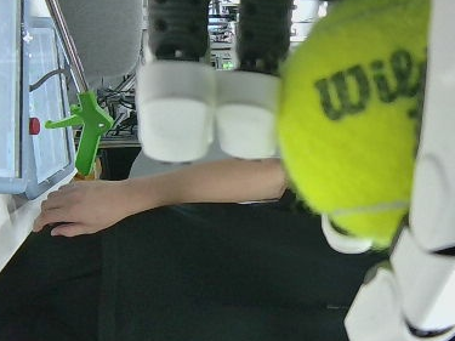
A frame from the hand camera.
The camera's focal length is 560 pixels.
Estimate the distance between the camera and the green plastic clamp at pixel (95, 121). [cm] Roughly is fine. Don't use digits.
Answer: Ninety-seven centimetres
